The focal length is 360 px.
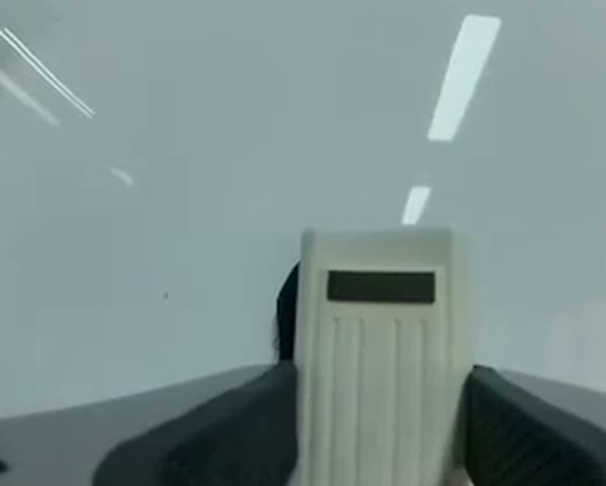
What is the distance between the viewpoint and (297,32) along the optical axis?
17.5cm

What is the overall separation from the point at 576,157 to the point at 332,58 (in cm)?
13.2

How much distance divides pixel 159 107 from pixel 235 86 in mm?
41

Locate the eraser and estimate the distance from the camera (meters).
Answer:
(379,404), 0.095 meters

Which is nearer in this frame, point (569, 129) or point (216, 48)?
point (569, 129)

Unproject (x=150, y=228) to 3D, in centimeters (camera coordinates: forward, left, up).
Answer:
(16.1, 6.9, 0.5)

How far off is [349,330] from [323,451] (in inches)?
1.43

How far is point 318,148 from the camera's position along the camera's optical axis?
156 millimetres

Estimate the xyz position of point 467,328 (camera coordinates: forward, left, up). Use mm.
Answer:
(91, -44, -25)

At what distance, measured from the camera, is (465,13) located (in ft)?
0.53

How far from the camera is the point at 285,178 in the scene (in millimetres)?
155

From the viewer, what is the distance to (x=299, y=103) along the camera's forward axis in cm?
16.3

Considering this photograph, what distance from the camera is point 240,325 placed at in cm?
14.4

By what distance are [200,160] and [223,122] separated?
0.85 inches

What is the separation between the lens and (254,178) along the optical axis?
15.8 centimetres

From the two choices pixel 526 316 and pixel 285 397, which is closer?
pixel 285 397

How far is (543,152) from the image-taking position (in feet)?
0.45
